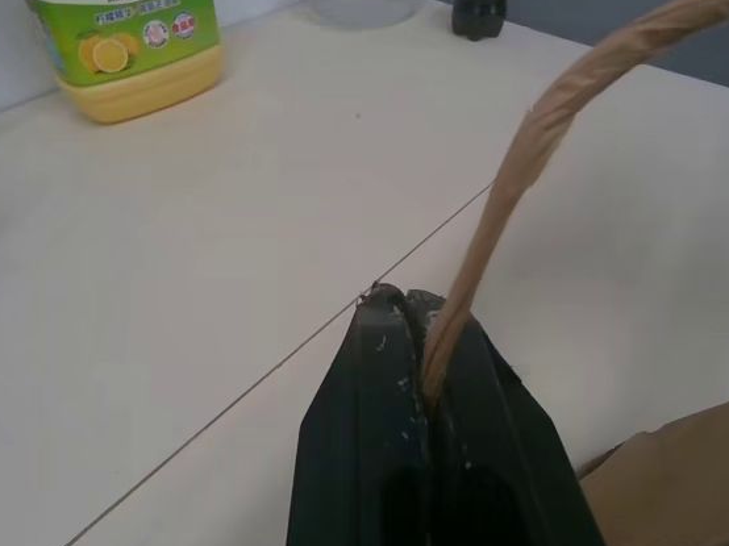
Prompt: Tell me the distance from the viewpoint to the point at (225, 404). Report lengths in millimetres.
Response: 262 mm

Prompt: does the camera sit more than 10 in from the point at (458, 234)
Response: Yes

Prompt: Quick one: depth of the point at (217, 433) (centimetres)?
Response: 25.1 cm

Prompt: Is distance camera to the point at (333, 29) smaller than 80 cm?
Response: Yes

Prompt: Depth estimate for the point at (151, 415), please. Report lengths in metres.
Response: 0.257 m

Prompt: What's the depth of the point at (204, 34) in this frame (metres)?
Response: 0.454 m

